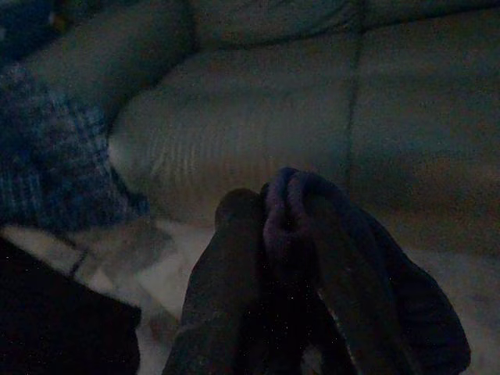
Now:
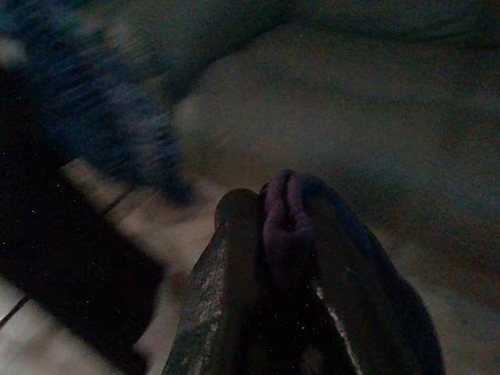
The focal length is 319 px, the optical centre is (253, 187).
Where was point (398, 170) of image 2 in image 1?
[314, 141]
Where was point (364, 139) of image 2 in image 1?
[278, 124]
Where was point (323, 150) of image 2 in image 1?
[245, 145]
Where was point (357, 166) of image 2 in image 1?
[279, 149]
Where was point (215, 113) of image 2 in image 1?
[143, 144]
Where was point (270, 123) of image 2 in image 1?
[194, 136]
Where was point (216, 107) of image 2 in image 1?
[143, 138]
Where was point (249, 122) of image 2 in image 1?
[175, 141]
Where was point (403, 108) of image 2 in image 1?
[307, 90]
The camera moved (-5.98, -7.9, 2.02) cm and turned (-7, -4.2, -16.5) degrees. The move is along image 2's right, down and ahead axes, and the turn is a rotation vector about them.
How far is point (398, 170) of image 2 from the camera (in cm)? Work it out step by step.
Match in image 1: (314, 141)
Lens distortion: small
Corrected for the turn = (314, 141) rotated by (7, 4.2, 16.5) degrees = (357, 123)
Disparity in y = 123 - 170 = -47 px
Pixels from centre = 123 - 187 = -64 px
Depth = (focal length * move down - pixels from centre * move ahead) / disparity = (319 * (-7.9) - (-64) * 2.02) / (-47) = (-2520.1 - (-129.28)) / (-47) = -2390.82 / (-47) = 50.9 cm
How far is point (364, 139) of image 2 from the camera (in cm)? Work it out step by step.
Match in image 1: (278, 124)
Lens distortion: small
Corrected for the turn = (278, 124) rotated by (7, 4.2, 16.5) degrees = (326, 96)
Disparity in y = 96 - 139 = -43 px
Pixels from centre = 96 - 187 = -91 px
Depth = (focal length * move down - pixels from centre * move ahead) / disparity = (319 * (-7.9) - (-91) * 2.02) / (-43) = (-2520.1 - (-183.82)) / (-43) = -2336.28 / (-43) = 54.3 cm
